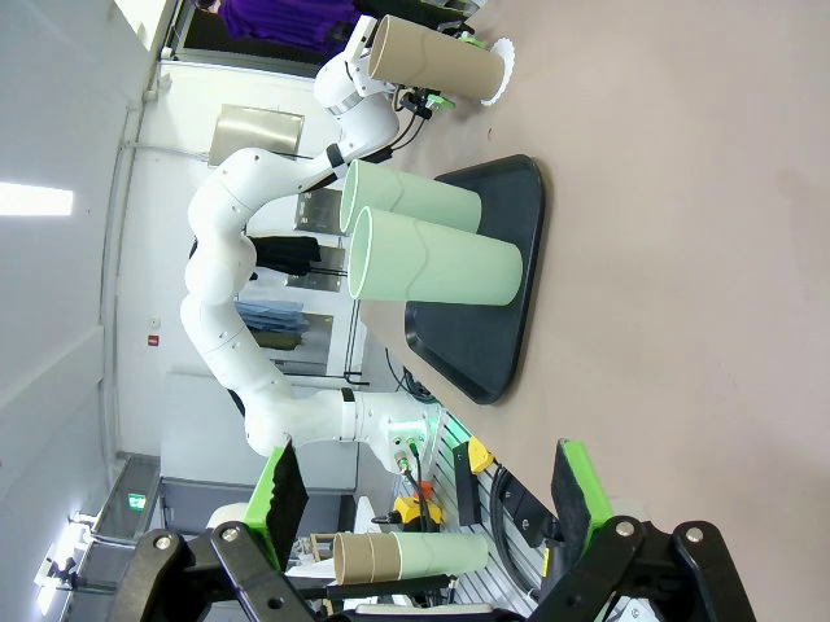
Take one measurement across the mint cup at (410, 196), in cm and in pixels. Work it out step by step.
Physical size ≈ 16.6 cm
Edges: (341, 196), (479, 196)
Size in pixels = 479 - 341 = 138 px
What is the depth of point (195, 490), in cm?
427.0
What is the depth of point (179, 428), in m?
4.154
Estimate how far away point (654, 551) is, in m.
0.088
